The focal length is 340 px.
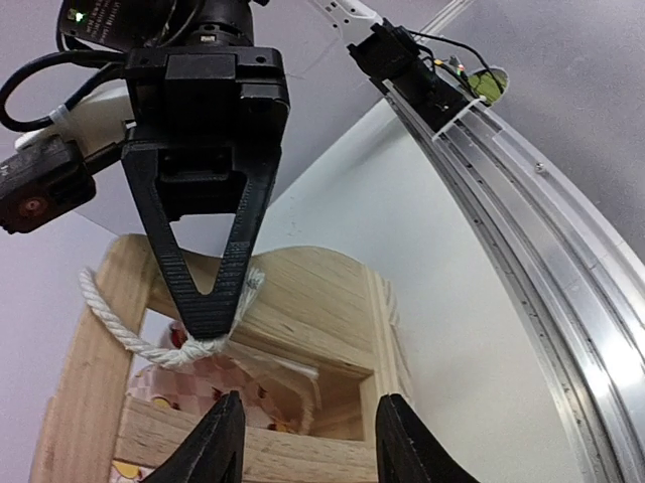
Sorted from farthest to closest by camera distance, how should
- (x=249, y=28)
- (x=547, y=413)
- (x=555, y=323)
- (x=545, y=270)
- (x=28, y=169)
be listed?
(x=545, y=270) → (x=555, y=323) → (x=547, y=413) → (x=249, y=28) → (x=28, y=169)

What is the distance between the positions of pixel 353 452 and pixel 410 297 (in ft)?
0.773

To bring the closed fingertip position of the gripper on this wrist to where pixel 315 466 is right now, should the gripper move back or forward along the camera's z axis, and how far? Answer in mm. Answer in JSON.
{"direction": "forward", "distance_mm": 51}

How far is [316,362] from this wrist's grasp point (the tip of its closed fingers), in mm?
103

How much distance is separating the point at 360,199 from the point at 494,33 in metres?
0.371

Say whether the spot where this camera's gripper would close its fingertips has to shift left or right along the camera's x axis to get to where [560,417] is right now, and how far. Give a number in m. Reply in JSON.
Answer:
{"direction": "right", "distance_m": 0.190}

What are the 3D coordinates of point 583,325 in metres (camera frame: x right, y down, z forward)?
(0.212, 0.071, 0.205)

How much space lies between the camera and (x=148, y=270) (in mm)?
142

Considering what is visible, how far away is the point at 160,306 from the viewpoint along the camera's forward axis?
143mm

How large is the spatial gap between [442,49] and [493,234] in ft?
1.344

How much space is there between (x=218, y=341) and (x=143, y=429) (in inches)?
1.84

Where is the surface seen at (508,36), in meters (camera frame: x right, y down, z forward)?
(0.307, -0.313, 0.416)

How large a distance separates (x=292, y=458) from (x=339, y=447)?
31mm

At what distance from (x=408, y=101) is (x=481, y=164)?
222mm

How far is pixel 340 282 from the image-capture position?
242 mm

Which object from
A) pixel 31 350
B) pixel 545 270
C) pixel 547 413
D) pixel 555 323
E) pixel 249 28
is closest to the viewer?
pixel 249 28

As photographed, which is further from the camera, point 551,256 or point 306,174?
point 306,174

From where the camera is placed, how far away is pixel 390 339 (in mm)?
242

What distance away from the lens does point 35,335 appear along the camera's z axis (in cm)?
55.2

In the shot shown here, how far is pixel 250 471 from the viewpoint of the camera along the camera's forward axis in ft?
0.404

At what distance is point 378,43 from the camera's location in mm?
418

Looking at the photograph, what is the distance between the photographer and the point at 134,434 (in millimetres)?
101

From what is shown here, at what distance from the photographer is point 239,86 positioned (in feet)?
0.392

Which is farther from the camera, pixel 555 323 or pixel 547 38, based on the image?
pixel 547 38

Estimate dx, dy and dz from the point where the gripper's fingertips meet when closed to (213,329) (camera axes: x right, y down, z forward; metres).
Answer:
(-0.036, -0.018, 0.026)

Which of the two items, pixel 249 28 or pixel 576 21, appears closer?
pixel 249 28

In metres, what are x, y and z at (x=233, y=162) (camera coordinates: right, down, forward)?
(-0.032, -0.029, 0.132)
